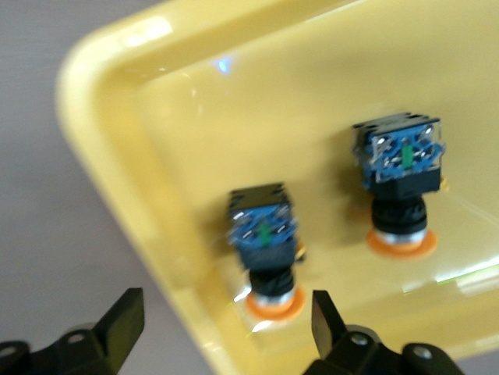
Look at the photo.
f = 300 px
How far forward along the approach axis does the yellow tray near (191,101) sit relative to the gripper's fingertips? 1.1 cm
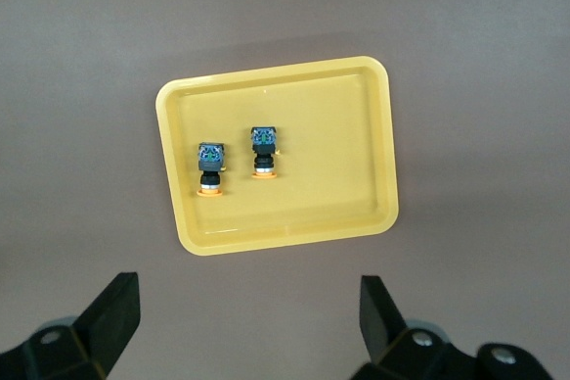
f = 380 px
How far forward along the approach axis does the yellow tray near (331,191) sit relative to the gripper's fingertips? 42.1 cm
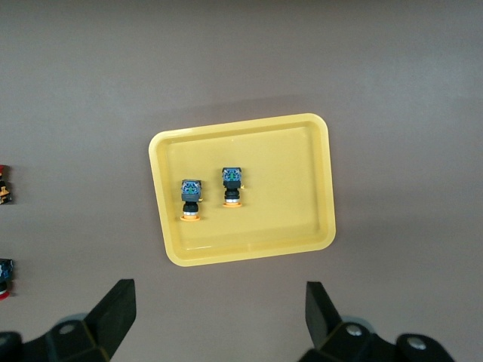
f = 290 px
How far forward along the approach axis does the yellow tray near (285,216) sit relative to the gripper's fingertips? 42.1 cm
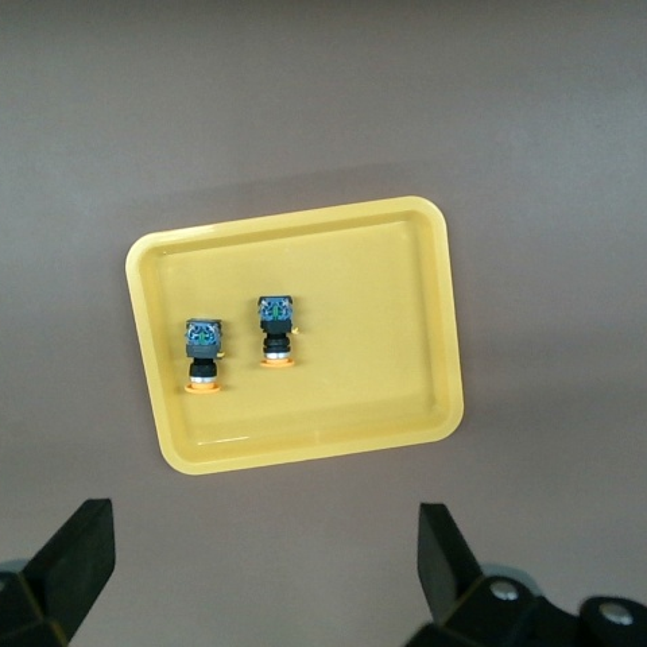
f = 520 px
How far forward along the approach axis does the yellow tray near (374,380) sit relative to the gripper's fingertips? 42.1 cm
